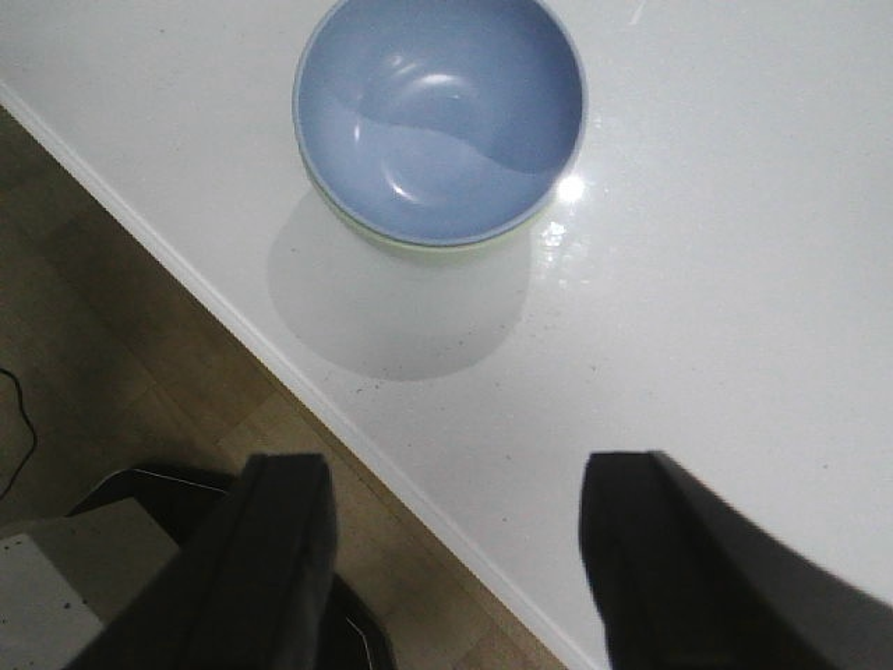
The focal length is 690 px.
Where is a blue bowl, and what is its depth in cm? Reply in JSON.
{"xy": [438, 108], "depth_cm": 37.4}
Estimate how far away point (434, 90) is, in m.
0.371
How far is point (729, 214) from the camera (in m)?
0.386
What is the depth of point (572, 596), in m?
0.316
